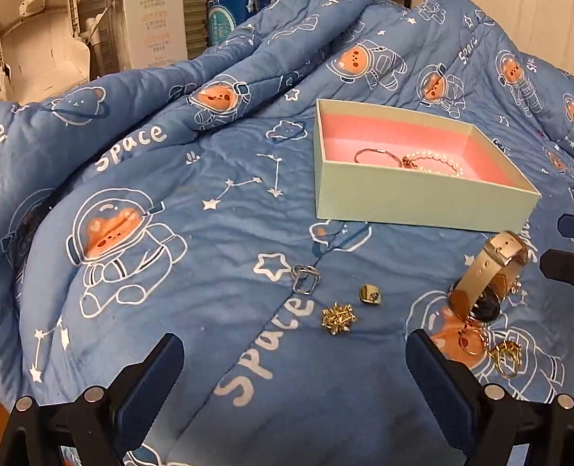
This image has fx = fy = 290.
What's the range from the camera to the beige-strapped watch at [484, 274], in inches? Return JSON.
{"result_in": 5.2}
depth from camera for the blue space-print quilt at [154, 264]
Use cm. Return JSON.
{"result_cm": 16.2}
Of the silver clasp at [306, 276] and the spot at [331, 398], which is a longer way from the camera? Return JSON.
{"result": "silver clasp at [306, 276]"}
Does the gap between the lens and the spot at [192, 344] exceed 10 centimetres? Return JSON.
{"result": true}
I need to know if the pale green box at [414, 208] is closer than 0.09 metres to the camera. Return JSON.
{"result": false}
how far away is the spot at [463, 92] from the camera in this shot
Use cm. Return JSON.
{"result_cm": 37.9}
